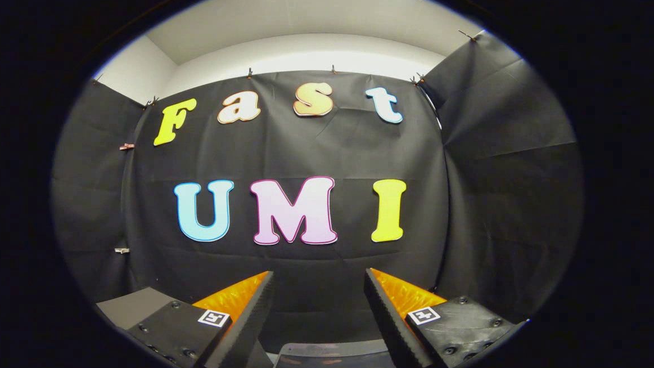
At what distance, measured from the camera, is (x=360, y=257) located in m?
0.71

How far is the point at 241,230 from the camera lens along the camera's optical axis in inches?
27.07

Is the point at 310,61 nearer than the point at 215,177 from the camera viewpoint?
No

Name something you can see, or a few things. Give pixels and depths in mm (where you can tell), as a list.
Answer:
- black cloth wall (305, 152): 781 mm
- washing machine (329, 362)

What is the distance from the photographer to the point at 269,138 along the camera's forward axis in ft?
2.53

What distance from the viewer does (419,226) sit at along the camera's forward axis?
76.6 centimetres

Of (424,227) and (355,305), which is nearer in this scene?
(355,305)

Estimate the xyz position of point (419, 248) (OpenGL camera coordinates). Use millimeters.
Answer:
(441, -337, -743)

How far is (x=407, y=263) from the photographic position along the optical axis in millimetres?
722

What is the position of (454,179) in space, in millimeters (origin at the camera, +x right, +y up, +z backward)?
(650, 44, -782)

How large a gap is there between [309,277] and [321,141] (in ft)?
2.21

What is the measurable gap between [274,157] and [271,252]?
18.00 inches

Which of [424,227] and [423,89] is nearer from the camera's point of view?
[424,227]

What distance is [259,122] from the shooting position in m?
0.78

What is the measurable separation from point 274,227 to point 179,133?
0.78 metres

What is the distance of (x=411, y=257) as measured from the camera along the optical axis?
73.0 cm

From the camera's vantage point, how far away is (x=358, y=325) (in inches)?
24.68

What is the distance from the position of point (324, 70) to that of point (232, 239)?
3.724 ft
